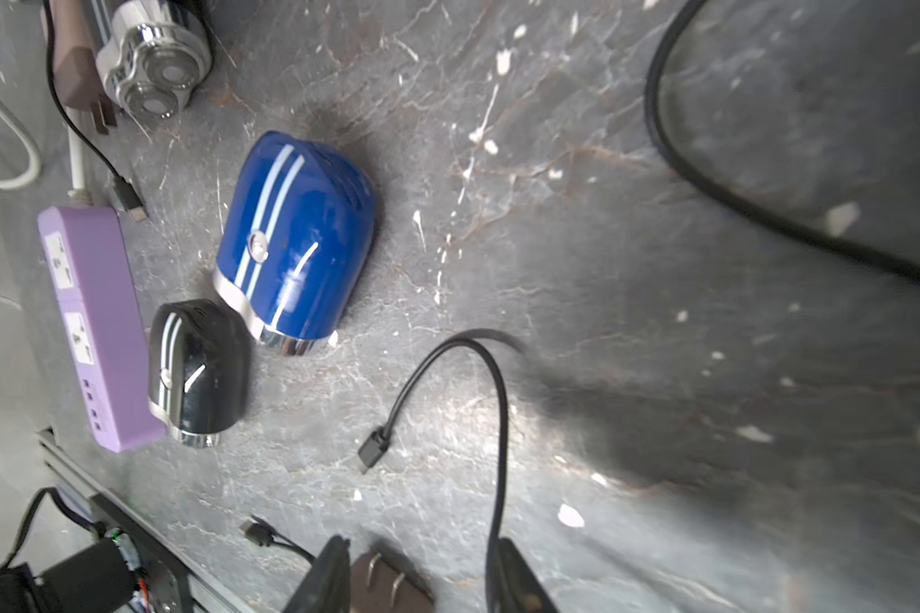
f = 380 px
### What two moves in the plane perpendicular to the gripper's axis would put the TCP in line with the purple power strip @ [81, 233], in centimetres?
left: 22.5 centimetres, up: 3.5 centimetres

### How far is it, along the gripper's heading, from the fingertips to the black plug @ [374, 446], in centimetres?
approx. 6.4 centimetres

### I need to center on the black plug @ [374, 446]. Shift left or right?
left

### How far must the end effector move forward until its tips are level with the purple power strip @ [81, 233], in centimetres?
approx. 18.4 centimetres

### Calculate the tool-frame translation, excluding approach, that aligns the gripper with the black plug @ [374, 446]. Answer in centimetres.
left: 2.3 centimetres, down: 2.4 centimetres

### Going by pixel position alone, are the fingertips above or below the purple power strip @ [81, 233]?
below

